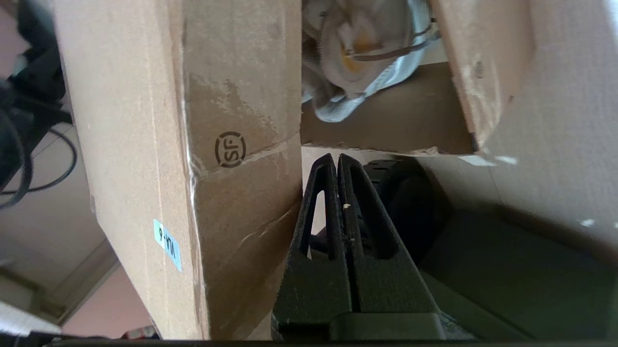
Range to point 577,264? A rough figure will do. 33 centimetres
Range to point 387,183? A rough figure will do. 42 centimetres
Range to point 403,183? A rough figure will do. 44 centimetres
